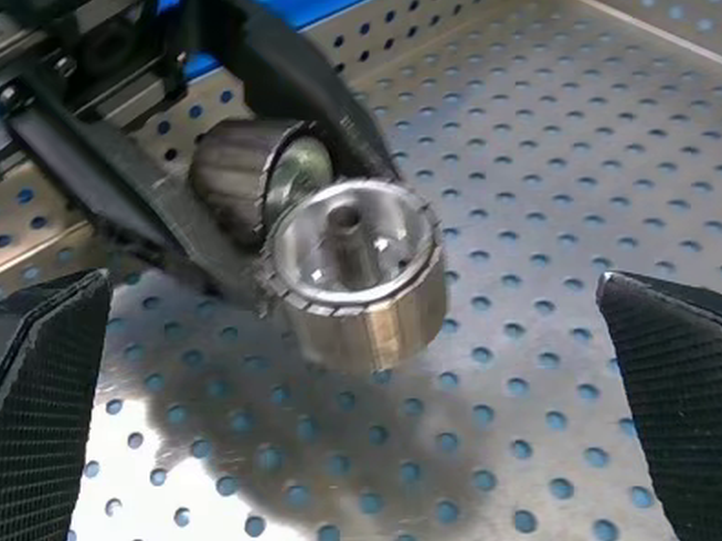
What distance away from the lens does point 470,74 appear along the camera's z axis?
1.089 ft

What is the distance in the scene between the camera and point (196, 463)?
209 millimetres

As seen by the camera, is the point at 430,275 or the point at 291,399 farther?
the point at 291,399

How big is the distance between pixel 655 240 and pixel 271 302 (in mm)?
174

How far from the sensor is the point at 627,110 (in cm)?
31.6

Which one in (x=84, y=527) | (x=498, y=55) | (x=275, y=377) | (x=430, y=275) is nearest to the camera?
(x=430, y=275)

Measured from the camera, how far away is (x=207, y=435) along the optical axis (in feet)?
0.70

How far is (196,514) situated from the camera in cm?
19.9

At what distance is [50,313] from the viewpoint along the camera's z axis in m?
0.08

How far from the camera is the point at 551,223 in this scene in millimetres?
274

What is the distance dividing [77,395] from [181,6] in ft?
0.43

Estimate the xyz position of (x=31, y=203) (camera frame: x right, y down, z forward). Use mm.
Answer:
(-119, -24, 245)

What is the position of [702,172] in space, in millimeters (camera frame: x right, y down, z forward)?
(131, -38, 291)

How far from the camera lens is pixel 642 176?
290 mm

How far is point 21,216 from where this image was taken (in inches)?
9.66

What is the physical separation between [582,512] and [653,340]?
128 mm

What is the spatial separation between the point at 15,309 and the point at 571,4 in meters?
0.35

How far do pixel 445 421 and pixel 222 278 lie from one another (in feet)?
0.34

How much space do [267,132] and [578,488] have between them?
132 mm

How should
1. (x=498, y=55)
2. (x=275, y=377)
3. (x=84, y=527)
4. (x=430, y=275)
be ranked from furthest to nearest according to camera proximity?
(x=498, y=55), (x=275, y=377), (x=84, y=527), (x=430, y=275)

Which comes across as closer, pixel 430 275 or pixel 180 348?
pixel 430 275

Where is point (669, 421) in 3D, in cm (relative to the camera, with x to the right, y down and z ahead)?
(3.6, 1.8, 9.1)

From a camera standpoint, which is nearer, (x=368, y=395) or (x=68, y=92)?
(x=68, y=92)
